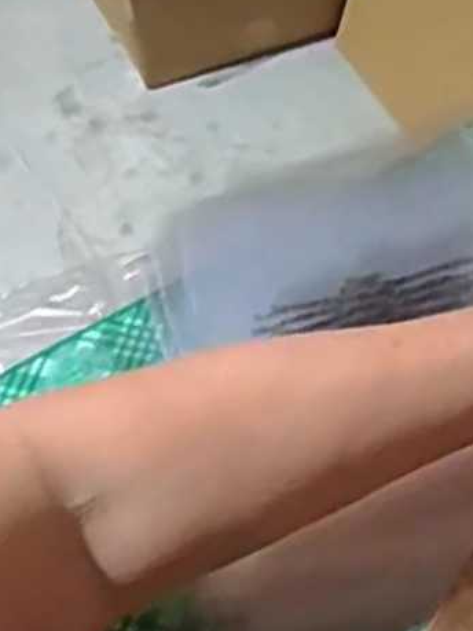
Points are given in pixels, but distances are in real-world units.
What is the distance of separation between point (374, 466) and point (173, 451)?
0.248 ft

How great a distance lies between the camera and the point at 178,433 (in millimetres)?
315

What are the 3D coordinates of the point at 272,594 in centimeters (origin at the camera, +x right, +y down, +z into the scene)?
(1.6, 11.3, 40.1)

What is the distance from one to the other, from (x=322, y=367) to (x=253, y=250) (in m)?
0.151

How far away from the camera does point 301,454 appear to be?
0.322 m

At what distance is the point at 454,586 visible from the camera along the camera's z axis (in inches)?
15.44

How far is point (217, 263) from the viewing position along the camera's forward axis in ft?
1.566

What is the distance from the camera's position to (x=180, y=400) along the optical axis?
1.048ft

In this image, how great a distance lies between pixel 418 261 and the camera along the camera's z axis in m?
0.465

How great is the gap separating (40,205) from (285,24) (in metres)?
0.467

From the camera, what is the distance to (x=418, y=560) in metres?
0.399

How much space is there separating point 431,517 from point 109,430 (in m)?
0.163

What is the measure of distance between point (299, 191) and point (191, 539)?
0.706 ft

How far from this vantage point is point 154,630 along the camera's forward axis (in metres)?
0.404

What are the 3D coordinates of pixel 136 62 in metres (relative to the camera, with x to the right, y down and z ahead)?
(-0.158, -0.399, 1.438)

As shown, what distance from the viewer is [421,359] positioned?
33.9 cm

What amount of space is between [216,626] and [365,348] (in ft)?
0.455

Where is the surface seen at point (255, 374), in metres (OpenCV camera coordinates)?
(0.007, 0.020, 0.328)
